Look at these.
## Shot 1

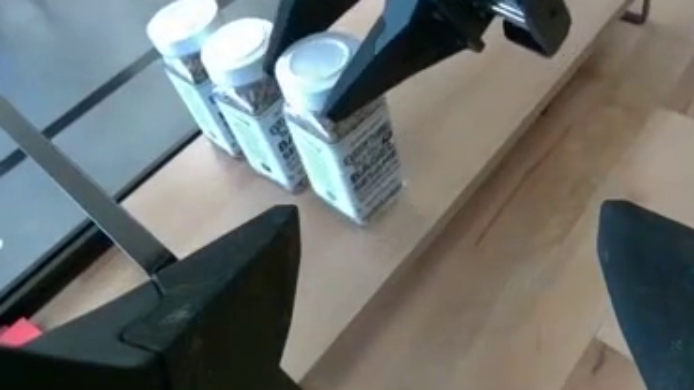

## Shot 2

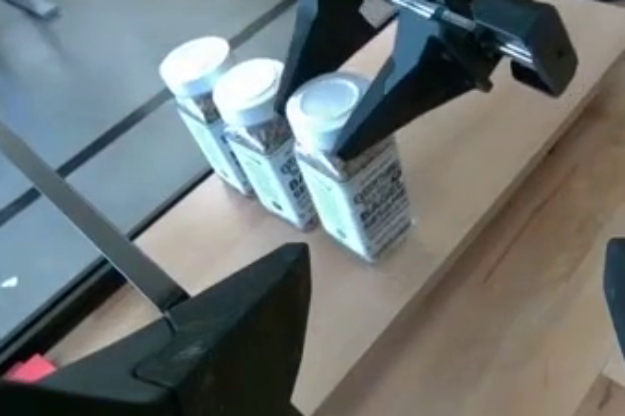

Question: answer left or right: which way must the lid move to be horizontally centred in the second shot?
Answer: Right.

